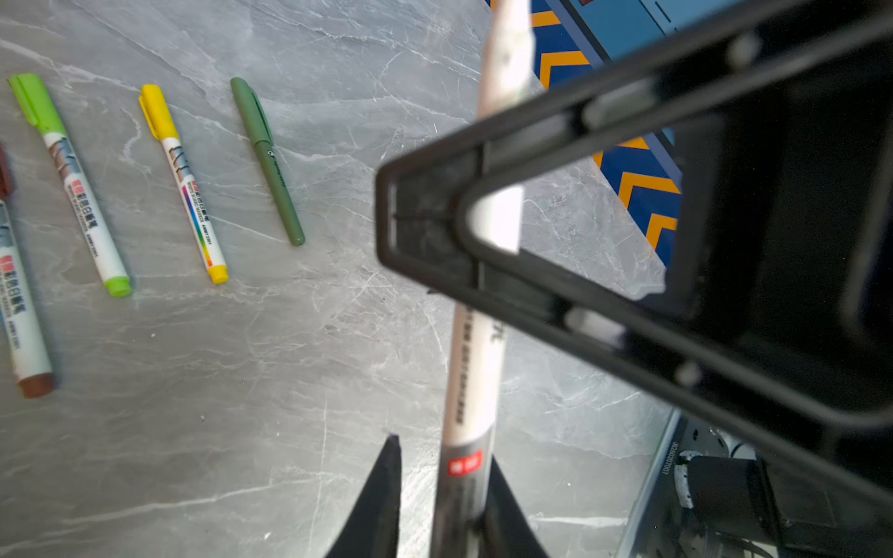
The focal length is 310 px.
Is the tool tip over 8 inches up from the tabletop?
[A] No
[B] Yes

A

